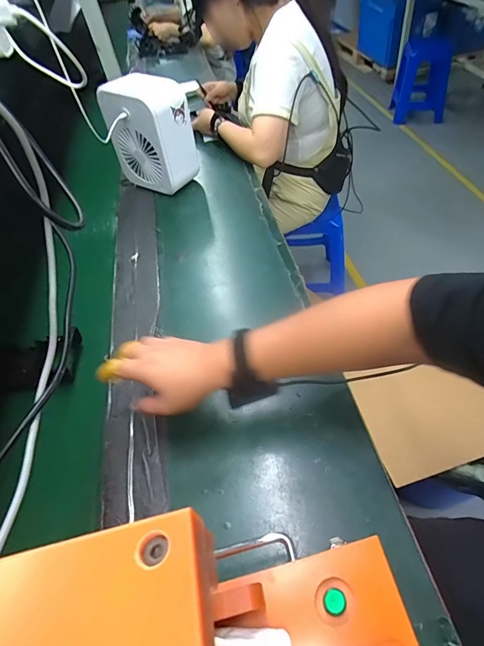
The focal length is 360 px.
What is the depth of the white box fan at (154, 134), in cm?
84.2
